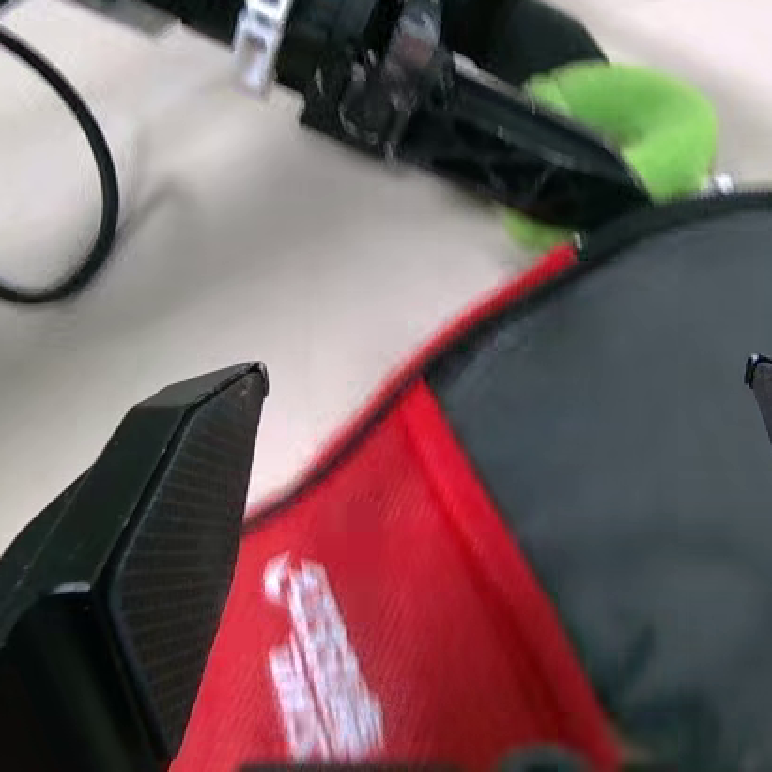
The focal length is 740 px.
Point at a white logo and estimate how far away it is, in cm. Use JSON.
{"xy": [331, 714], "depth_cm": 13.9}
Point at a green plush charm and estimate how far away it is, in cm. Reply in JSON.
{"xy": [648, 113], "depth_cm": 22.1}
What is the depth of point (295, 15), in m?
0.181
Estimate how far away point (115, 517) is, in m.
0.065
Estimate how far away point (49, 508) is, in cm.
6.8
